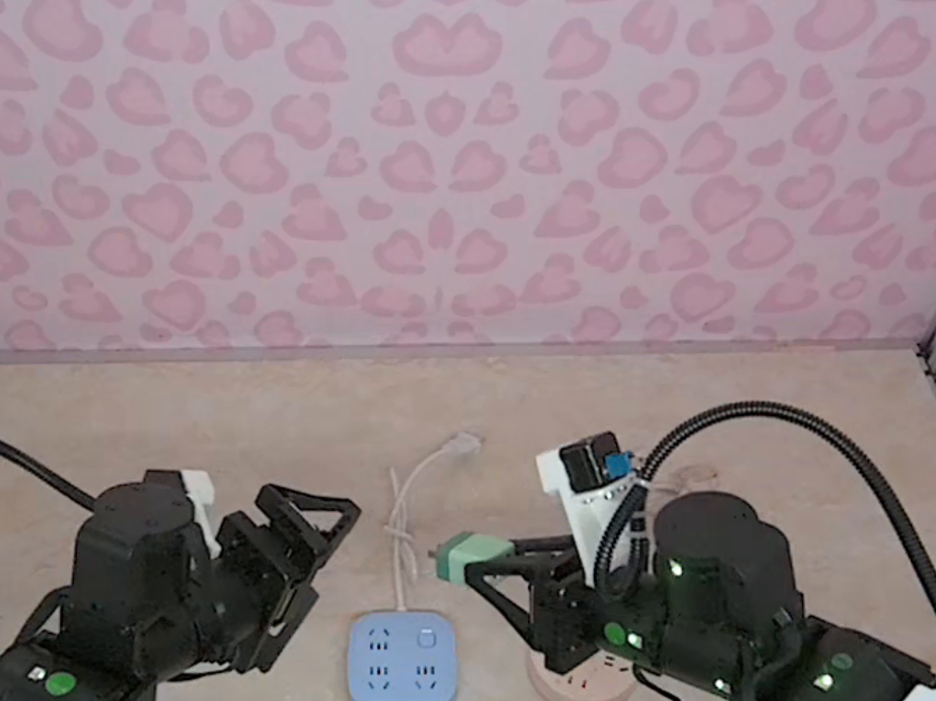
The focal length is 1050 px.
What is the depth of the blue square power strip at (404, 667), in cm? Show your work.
Edges: (349, 667), (460, 667)
Actual size: about 10.0 cm
Size in pixels = 460 - 349 = 111 px
Depth = focal length * actual size / size in pixels = 1050 * 10.0 / 111 = 94.6 cm
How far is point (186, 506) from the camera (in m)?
0.605
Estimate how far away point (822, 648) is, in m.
0.592
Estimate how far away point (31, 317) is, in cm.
122.9
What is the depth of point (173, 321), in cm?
123.8
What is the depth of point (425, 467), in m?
1.074
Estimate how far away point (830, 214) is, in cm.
112.3
